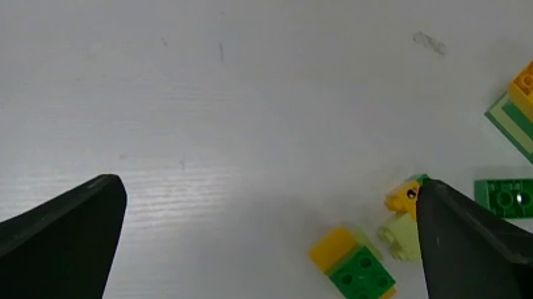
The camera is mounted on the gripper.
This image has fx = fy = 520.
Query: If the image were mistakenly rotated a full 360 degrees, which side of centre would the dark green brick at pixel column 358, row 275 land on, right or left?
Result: right
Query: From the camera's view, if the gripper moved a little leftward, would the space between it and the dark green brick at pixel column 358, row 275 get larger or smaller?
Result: larger
